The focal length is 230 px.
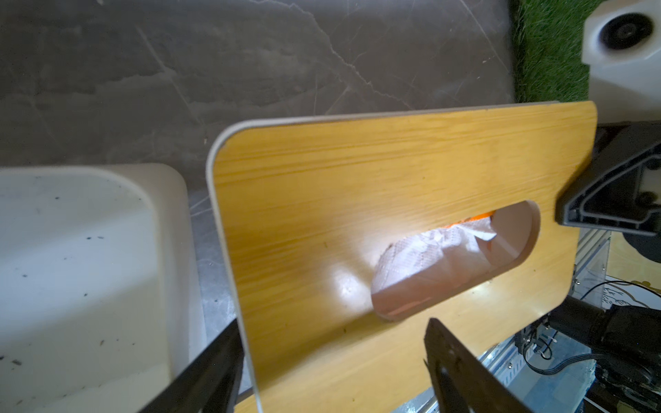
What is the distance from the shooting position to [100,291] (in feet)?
0.420

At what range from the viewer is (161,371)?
0.150 meters

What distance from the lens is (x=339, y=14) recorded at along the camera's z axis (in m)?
0.166

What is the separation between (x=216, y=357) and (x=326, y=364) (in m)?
0.041

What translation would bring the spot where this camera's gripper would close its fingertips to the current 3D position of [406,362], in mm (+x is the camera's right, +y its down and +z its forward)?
(35, 21, 13)

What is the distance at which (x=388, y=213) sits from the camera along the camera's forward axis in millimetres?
89

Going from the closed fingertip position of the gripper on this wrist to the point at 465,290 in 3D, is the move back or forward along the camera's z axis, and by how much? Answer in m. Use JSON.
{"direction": "forward", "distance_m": 0.022}

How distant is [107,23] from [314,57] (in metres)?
0.111

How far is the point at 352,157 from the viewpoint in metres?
0.080

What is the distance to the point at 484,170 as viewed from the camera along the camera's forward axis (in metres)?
0.107

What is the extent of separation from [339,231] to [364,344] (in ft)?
0.162

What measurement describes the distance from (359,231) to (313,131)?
37mm

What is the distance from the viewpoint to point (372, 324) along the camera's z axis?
0.314 feet

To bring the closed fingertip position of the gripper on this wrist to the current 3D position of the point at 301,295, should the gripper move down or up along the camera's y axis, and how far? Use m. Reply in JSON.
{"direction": "up", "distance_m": 0.019}

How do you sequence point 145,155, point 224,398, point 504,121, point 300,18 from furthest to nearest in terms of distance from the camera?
point 300,18, point 145,155, point 504,121, point 224,398

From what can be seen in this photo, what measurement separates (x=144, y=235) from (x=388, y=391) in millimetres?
152

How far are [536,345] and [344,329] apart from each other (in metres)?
0.521

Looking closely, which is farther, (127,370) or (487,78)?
(487,78)

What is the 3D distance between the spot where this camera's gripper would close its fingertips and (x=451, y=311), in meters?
0.063

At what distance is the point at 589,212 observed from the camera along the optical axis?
0.460 feet

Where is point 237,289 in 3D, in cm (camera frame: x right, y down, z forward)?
(-3.0, 2.6, 7.2)

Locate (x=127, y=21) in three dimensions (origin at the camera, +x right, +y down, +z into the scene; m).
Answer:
(-0.104, -0.084, 0.117)

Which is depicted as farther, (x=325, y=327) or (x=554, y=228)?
(x=554, y=228)

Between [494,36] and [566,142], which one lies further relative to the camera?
[494,36]

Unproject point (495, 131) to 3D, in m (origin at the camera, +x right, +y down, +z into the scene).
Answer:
(0.075, -0.029, 0.106)

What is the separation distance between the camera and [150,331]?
0.143 meters

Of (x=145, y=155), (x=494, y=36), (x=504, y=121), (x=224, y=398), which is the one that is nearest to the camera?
(x=224, y=398)
